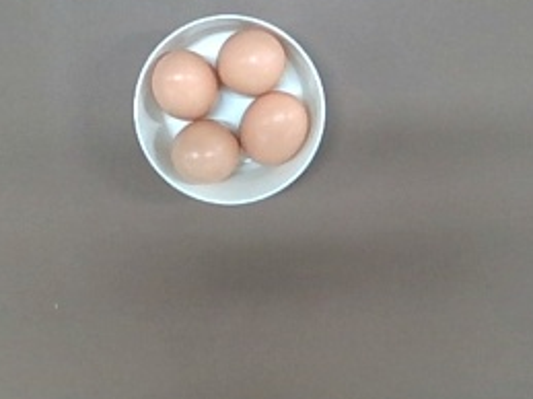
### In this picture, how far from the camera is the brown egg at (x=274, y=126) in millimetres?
490

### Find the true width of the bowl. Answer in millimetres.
119

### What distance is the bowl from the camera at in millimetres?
514

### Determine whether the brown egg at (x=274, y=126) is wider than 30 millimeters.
Yes.

